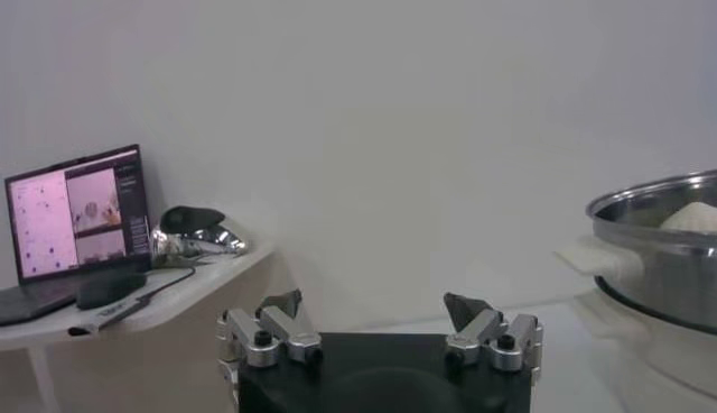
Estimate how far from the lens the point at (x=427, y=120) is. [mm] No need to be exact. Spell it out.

Six hundred seventy-seven millimetres.

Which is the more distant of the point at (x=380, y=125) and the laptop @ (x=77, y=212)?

The laptop @ (x=77, y=212).

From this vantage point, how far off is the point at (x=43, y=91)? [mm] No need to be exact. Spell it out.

Eight hundred twenty-eight millimetres.

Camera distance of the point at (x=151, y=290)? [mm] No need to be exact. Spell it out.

Five hundred thirty-eight millimetres.

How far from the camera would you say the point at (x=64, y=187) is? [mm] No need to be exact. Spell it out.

Eight hundred fifteen millimetres.

